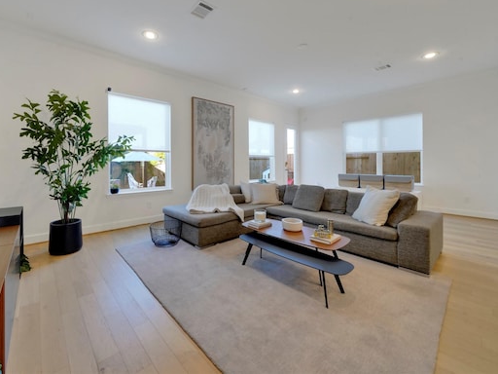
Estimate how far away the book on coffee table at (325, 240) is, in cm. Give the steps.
Edge pixels: (310, 239), (341, 237)
Real size ≈ 29.3 cm
Apparent size = √((341 − 310)² + (239 − 237)²) = 31 px
Focal length ≈ 230 px
Distance from the camera = focal length × real size ÷ apparent size = 230 × 29.3 ÷ 31 = 217.4 cm
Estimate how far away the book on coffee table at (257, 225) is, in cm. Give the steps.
Edge pixels: (243, 224), (271, 224)
Real size ≈ 32.5 cm
Apparent size = 271 − 243 = 28 px
Distance from the camera = focal length × real size ÷ apparent size = 230 × 32.5 ÷ 28 = 267.0 cm
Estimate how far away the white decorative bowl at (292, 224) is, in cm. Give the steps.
Edge pixels: (282, 224), (303, 224)
Real size ≈ 22.6 cm
Apparent size = 303 − 282 = 21 px
Distance from the camera = focal length × real size ÷ apparent size = 230 × 22.6 ÷ 21 = 247.5 cm
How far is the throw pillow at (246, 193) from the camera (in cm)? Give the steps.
Edge pixels: (243, 182), (249, 203)
Real size ≈ 39.3 cm
Apparent size = √((249 − 243)² + (203 − 182)²) = 22 px
Distance from the camera = focal length × real size ÷ apparent size = 230 × 39.3 ÷ 22 = 410.9 cm
